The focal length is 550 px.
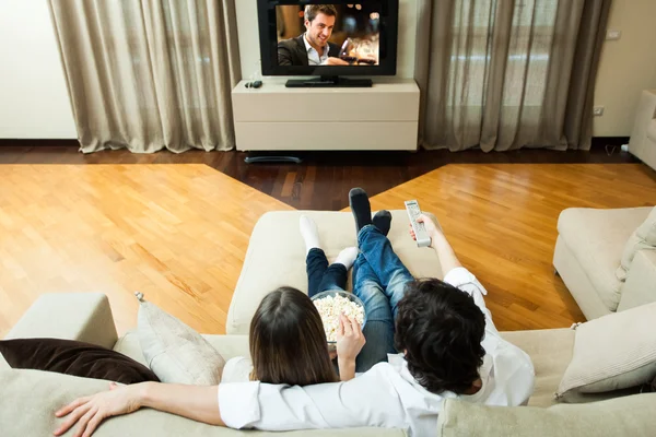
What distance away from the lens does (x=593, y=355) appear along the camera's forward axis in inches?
58.7

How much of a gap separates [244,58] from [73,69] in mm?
1356

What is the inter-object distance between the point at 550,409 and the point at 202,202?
3.01 metres

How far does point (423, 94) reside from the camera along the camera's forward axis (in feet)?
14.2

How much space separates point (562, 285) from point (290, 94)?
236cm

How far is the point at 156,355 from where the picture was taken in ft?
4.61

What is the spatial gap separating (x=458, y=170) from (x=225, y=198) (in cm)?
175

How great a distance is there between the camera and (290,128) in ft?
13.9

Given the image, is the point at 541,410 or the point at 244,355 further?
the point at 244,355

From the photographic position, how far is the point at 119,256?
10.1ft

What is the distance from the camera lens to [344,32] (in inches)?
161

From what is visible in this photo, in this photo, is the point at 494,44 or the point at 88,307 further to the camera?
the point at 494,44

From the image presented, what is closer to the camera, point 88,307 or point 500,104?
point 88,307

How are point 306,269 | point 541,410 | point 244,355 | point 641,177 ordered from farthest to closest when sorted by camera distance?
point 641,177 → point 306,269 → point 244,355 → point 541,410

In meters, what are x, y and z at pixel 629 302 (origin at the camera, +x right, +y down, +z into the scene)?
(1.18, 0.33, 2.14)

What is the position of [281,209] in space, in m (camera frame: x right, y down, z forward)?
(-0.30, -0.06, 3.59)

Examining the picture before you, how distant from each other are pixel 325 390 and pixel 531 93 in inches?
152

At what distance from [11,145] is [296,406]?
4.59 m

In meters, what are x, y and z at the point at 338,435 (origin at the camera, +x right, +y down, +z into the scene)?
(0.02, 0.39, 0.98)

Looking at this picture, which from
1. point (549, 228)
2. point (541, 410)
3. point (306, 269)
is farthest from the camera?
point (549, 228)

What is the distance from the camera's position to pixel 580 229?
2.53m

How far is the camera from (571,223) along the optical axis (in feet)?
8.52

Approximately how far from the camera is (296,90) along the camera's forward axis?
4.12 meters
